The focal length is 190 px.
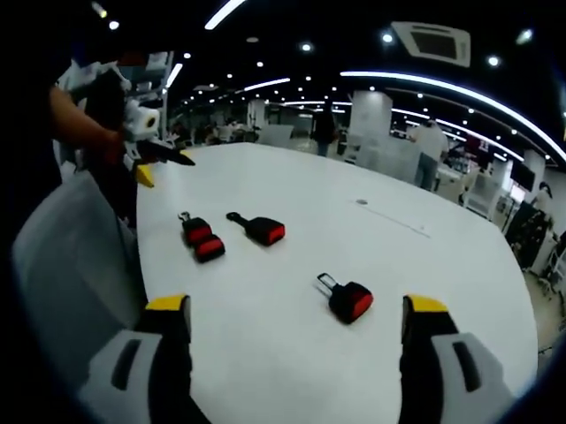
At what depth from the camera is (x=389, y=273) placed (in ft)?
0.953

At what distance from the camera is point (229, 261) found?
294 millimetres

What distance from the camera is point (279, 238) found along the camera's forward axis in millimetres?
355

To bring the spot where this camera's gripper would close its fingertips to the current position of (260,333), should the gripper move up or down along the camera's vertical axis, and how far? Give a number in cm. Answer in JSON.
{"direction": "down", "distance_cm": 7.7}

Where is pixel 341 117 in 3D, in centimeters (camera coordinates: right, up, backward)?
(172.7, 328.8, -537.1)

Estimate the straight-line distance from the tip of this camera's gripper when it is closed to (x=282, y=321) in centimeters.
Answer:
10.7

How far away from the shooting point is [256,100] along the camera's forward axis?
5548mm

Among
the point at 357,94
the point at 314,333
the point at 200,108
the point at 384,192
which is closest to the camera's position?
the point at 314,333

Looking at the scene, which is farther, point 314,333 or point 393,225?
point 393,225

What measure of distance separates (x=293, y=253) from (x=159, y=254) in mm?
251

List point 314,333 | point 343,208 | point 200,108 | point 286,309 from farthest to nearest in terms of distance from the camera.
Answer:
point 200,108 → point 343,208 → point 286,309 → point 314,333

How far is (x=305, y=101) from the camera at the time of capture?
562.7cm

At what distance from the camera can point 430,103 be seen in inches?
140.16

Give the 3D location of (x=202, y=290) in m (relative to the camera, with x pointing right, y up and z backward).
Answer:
(-0.124, -0.106, -0.232)

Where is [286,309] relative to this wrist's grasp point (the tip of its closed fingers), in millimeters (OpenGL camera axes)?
(-9, -61, -98)

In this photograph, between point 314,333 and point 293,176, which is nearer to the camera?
point 314,333

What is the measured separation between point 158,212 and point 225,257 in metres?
0.280

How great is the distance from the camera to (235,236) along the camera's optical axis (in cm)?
36.2

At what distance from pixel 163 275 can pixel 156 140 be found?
11.09 inches

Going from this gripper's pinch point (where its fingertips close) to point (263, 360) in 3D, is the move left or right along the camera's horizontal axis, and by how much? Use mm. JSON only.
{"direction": "left", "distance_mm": 31}

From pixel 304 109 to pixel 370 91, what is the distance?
2.358 meters

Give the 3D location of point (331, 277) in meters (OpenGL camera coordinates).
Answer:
(0.066, -0.097, -0.279)

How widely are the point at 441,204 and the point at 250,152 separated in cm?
126.1

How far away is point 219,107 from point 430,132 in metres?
6.238

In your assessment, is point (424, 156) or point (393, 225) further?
point (424, 156)

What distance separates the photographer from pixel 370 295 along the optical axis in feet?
0.707

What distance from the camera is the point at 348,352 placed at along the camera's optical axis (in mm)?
166
